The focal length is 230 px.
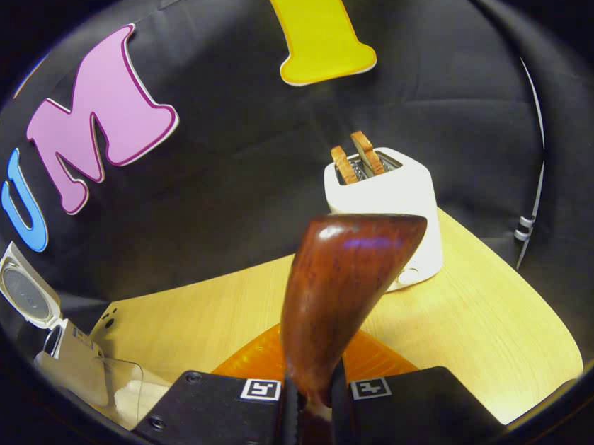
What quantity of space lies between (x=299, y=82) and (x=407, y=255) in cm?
31.9

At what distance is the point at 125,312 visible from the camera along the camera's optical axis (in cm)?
51.9

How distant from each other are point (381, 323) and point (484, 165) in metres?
0.38

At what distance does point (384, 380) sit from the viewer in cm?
6.0

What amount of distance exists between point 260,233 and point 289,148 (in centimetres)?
19.3

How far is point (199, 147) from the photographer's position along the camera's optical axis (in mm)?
303

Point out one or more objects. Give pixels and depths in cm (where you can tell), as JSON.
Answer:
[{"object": "dark brown wooden spoon", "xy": [347, 286], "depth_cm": 5.8}, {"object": "cooker", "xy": [71, 357]}]

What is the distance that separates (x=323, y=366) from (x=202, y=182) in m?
0.35

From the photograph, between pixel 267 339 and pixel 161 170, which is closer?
pixel 267 339

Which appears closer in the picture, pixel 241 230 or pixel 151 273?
pixel 241 230

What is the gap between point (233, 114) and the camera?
283mm

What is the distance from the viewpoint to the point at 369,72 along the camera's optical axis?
0.882 ft

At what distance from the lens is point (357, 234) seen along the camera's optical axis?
5.9 cm

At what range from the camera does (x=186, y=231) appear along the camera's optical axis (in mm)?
407

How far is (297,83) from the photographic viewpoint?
0.27 m

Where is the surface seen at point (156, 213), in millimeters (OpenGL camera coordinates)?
(-262, 20, -364)

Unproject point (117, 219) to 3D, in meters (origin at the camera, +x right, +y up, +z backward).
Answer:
(-0.361, 0.007, -0.350)

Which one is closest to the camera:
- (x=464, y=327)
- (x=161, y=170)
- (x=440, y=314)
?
(x=464, y=327)
